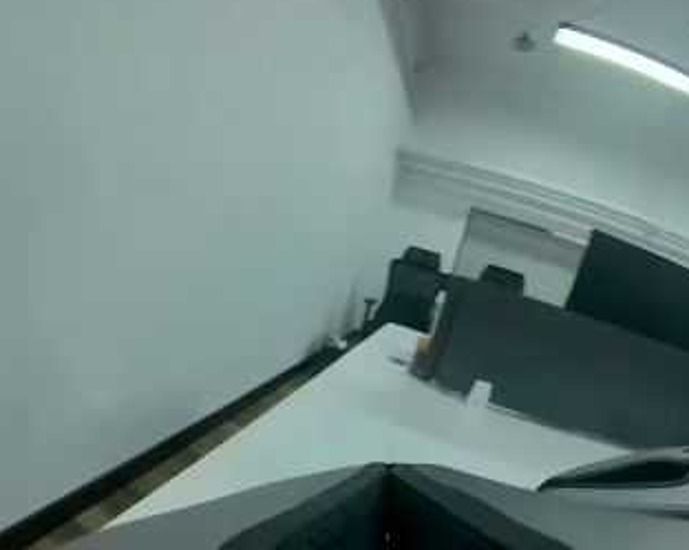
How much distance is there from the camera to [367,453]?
1.291ft

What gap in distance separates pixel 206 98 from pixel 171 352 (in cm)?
86.3

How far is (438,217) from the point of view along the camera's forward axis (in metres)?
3.632

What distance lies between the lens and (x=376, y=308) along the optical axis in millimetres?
2849

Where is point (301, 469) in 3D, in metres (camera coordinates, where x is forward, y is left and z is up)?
(0.335, 0.052, -0.214)

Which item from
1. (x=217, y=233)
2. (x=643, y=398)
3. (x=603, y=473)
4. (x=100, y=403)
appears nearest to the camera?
(x=603, y=473)

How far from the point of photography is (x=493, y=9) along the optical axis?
2380 millimetres

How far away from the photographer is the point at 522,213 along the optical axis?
3.299m

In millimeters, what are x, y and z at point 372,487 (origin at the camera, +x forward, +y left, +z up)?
(89, -7, -64)

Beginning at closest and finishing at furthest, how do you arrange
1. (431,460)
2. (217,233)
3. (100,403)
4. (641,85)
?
(431,460)
(100,403)
(217,233)
(641,85)

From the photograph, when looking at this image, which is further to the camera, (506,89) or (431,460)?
(506,89)

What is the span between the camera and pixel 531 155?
10.027 ft

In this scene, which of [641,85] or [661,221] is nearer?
[641,85]

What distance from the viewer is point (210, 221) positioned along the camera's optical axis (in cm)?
117.1

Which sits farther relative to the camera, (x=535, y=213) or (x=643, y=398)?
(x=535, y=213)

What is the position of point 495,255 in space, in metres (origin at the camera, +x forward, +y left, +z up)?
(3.490, -1.687, 0.240)

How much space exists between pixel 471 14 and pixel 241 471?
3676 mm

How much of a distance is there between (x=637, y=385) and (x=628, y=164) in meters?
3.450

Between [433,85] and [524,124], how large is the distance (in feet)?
3.617

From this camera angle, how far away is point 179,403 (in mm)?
1221

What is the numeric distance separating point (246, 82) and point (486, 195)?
2.927 meters

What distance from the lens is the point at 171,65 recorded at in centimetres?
80.9

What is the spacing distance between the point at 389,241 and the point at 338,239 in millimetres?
1505
